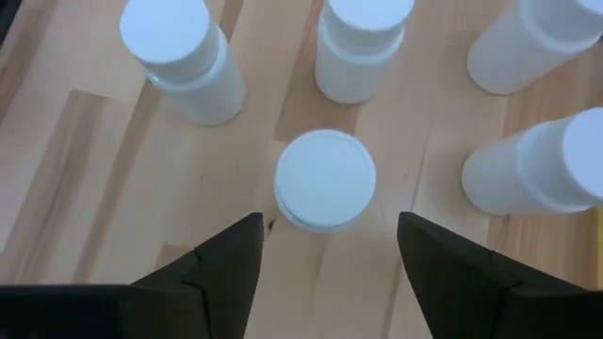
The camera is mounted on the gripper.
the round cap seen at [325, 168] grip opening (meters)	0.035
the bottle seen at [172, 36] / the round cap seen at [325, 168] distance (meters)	0.078
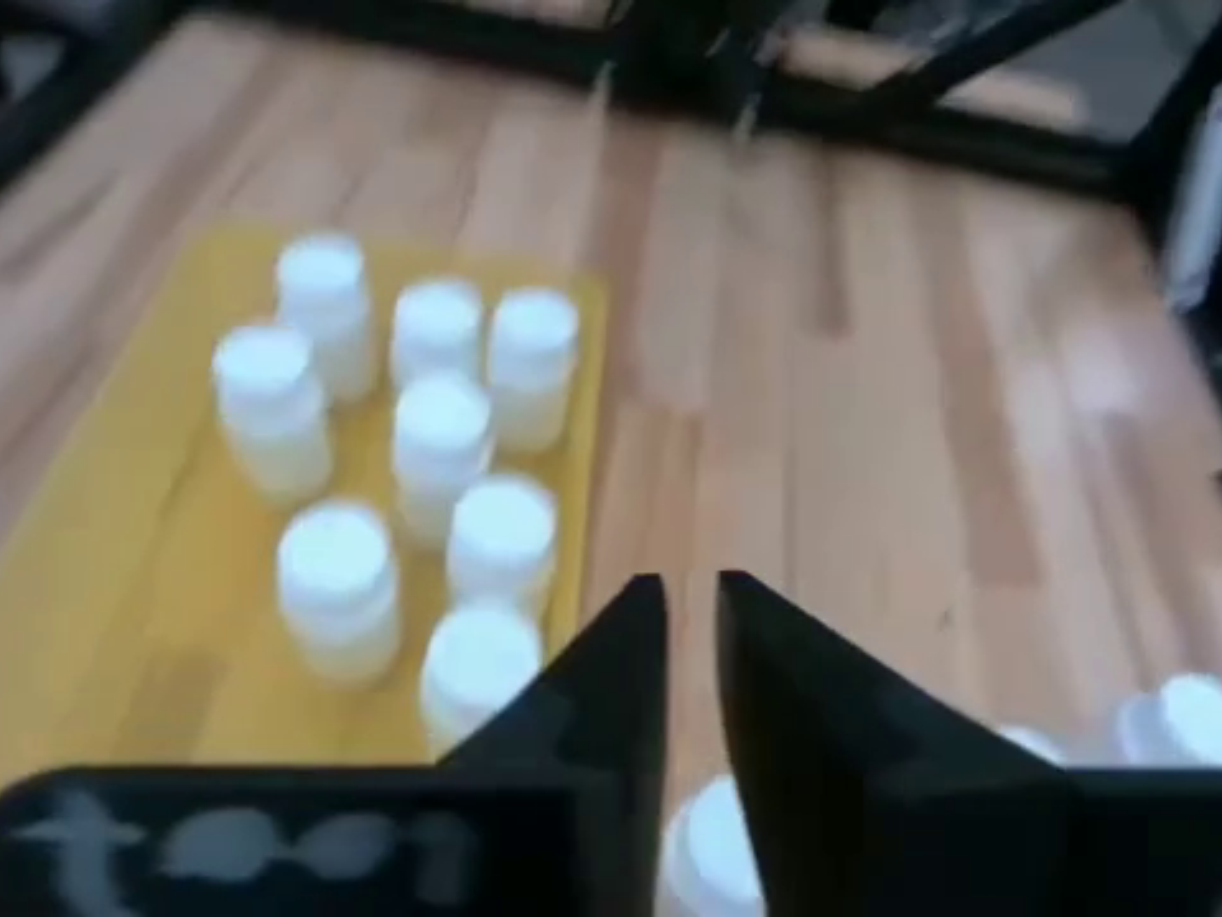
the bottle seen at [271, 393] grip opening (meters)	0.039
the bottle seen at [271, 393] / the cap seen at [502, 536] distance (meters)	0.106
